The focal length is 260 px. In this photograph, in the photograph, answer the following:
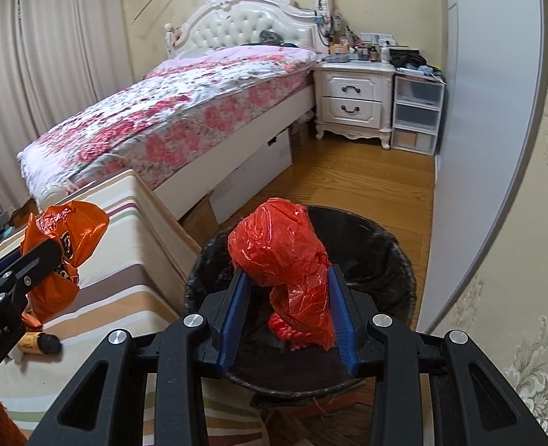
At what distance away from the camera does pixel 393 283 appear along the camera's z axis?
0.293 m

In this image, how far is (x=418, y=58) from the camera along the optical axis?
1156 millimetres

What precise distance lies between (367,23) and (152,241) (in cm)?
199.2

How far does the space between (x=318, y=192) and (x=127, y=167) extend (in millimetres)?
936

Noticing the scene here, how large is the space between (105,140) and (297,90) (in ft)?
3.729

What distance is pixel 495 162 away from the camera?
0.321 meters

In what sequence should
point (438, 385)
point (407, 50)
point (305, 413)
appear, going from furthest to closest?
point (407, 50)
point (305, 413)
point (438, 385)

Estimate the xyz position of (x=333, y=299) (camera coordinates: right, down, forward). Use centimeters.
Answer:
(2.4, 3.2, 10.0)

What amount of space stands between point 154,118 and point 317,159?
1.065m

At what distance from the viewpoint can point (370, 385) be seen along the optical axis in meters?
0.620

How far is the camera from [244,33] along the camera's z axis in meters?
1.777

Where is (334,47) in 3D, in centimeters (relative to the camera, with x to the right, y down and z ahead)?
(42.0, -125.8, 151.3)

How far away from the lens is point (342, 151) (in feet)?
5.259

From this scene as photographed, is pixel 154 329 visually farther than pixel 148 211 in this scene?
No

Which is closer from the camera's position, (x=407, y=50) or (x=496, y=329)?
(x=496, y=329)

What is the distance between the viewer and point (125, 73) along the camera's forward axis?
2381mm

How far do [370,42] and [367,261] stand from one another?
1.840 metres

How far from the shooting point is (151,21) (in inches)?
83.79

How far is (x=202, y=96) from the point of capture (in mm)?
874

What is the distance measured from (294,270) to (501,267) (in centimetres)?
31.4

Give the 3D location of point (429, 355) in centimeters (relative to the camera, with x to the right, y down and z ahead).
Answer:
(4.8, 4.2, 6.2)

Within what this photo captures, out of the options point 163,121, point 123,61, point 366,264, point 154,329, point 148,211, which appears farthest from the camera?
point 123,61

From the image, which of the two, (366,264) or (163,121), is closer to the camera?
(366,264)
